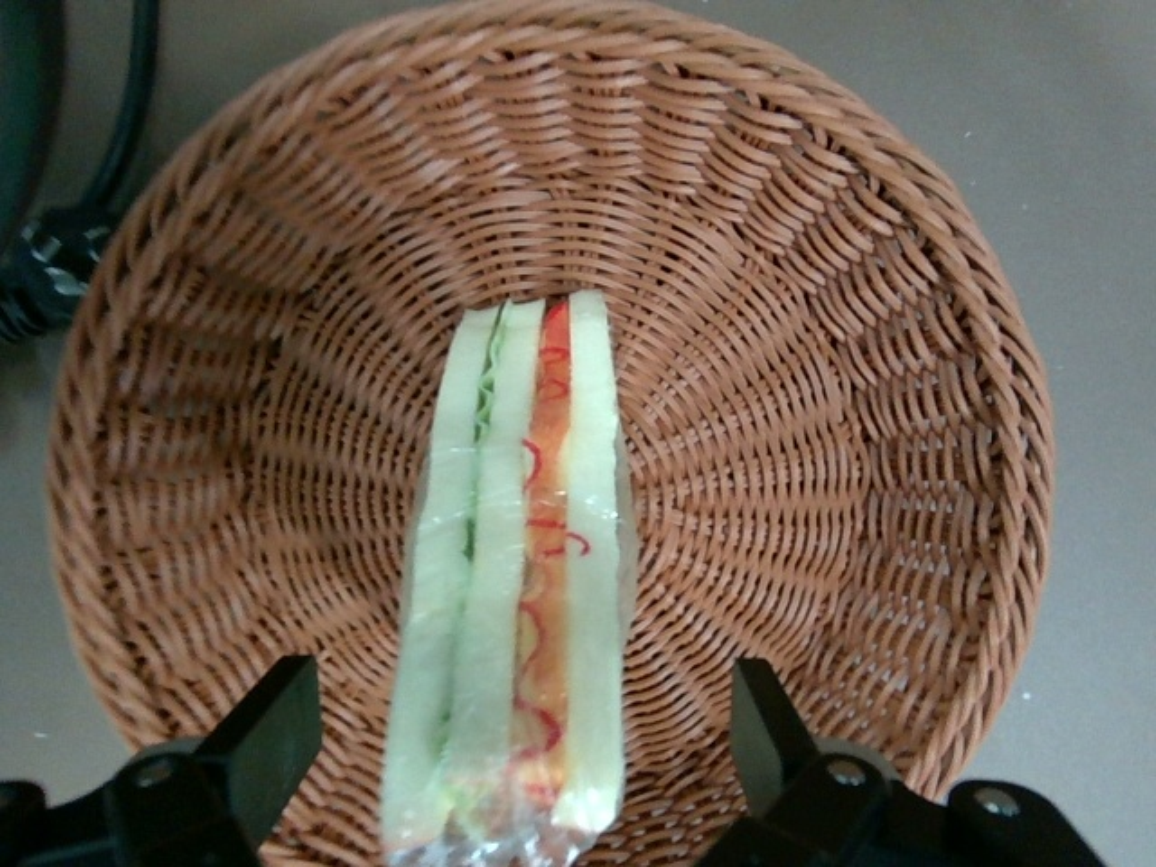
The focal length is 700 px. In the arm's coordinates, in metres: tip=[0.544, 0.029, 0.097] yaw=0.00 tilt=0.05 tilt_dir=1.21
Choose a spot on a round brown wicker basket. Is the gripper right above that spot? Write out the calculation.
Round brown wicker basket: at (837, 419)
Where the gripper would land: (530, 667)
Gap right in the picture ~ 0.102 m
Gap up in the picture ~ 0.049 m
Picture right, in the arm's axes = (cos(yaw), sin(yaw)) = (cos(0.00), sin(0.00)) = (1.000, 0.000)
Picture up, in the arm's axes = (-sin(yaw), cos(yaw)) = (0.000, 1.000)
Move = gap right * picture right + gap up * picture up = 0.102 * (1.000, 0.000) + 0.049 * (0.000, 1.000) = (0.102, 0.049) m
Target = tip + move = (0.544, 0.029) + (0.102, 0.049) = (0.646, 0.078) m
Distance to move = sqrt(0.102**2 + 0.049**2) = 0.113 m
Lined up (within 0.02 m)? 0.113 >= 0.02, so no
